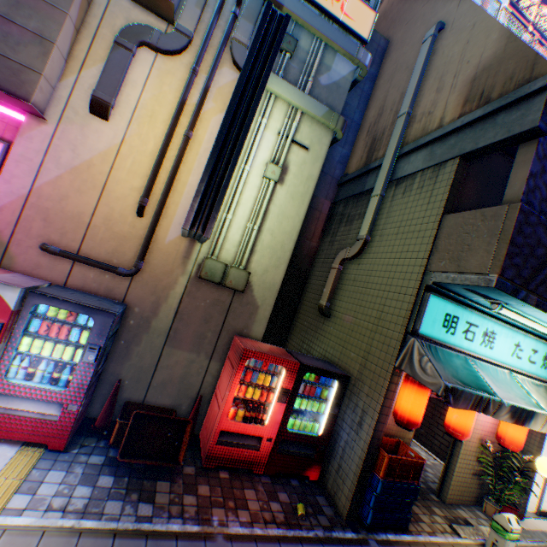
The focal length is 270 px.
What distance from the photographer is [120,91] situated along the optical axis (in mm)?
4719

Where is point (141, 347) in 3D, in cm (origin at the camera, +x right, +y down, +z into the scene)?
(-243, 136, 502)

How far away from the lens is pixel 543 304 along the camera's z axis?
159 inches

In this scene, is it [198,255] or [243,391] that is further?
[198,255]

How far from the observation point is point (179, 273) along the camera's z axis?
5164mm

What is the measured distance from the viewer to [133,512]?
3.41m

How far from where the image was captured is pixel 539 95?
390cm

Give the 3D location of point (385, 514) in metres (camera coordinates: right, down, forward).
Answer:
(1.87, 4.05, 4.59)

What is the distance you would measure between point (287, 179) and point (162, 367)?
447cm

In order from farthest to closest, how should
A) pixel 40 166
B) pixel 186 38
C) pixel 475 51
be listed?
1. pixel 475 51
2. pixel 186 38
3. pixel 40 166

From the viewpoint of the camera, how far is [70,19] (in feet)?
13.5

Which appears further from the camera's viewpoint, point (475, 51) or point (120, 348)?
point (475, 51)

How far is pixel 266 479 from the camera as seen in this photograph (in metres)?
4.82

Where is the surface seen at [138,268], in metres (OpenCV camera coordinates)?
(-2.35, -0.08, 4.75)

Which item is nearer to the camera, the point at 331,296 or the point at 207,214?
the point at 207,214

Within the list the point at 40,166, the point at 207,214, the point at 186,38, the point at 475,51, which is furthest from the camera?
the point at 475,51

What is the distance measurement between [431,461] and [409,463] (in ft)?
15.0

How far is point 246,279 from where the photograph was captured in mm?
5203

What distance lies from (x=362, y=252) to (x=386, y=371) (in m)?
2.86

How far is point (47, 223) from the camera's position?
4484 mm

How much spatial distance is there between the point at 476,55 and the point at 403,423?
7.14m

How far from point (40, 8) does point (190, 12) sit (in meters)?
2.25

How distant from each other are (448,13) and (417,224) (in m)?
5.84
